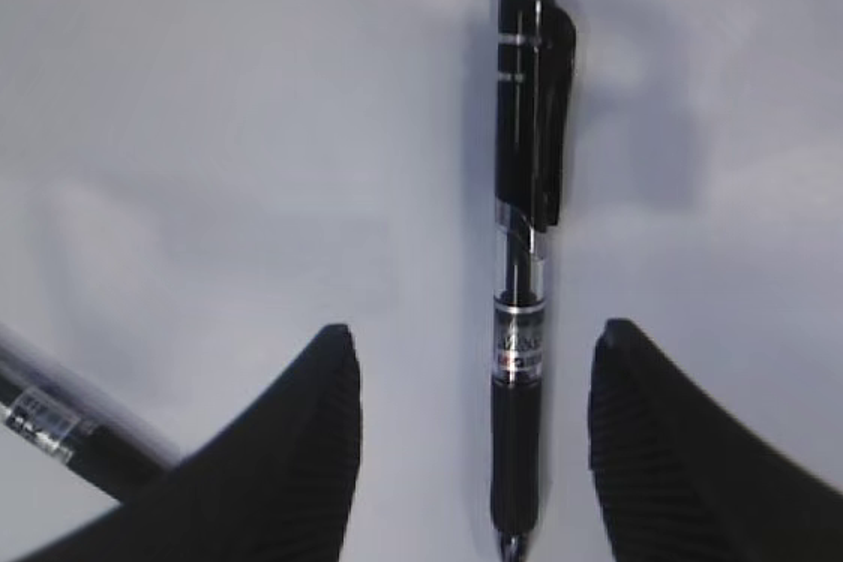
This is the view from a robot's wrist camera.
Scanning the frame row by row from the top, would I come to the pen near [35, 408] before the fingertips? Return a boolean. False.
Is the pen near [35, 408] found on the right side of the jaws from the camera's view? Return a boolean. False
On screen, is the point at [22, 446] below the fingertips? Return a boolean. True.
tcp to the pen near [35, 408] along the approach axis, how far 0.048 m.
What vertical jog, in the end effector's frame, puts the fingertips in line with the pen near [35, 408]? Down by 0.053 m.
